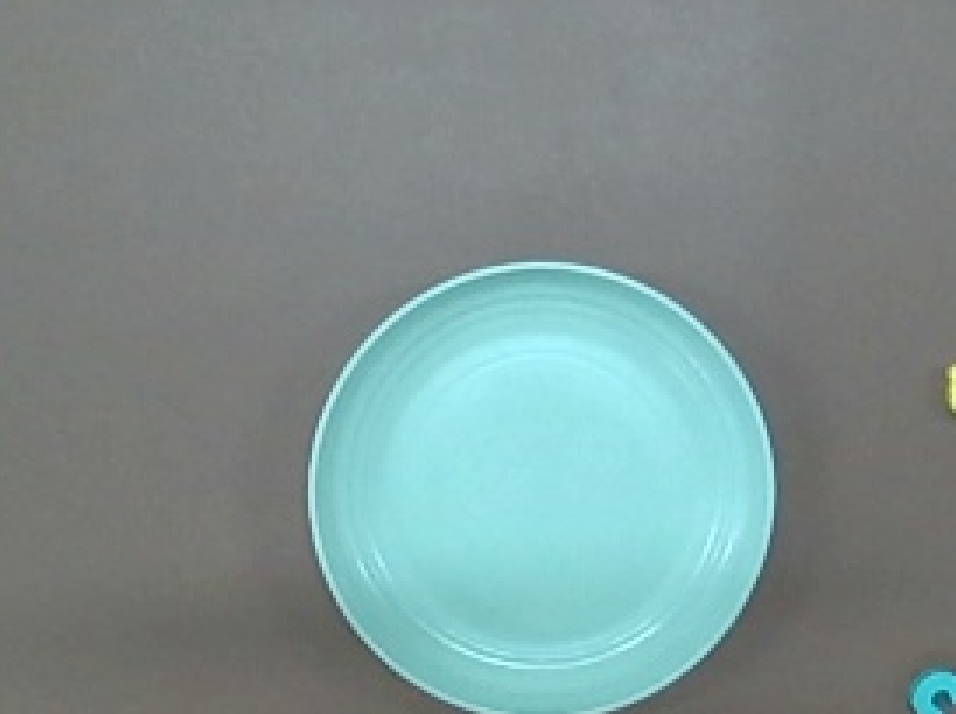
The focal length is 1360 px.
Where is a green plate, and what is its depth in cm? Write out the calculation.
Location: (544, 491)
Edge pixels: (309, 491), (775, 491)
Size in pixels = 775 - 309 = 466 px
Physical size ≈ 19.8 cm
Distance from the camera = focal length × physical size / size in pixels = 1360 × 19.8 / 466 = 57.8 cm
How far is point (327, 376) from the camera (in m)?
0.591
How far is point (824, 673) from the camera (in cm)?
61.6
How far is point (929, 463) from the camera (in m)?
0.600
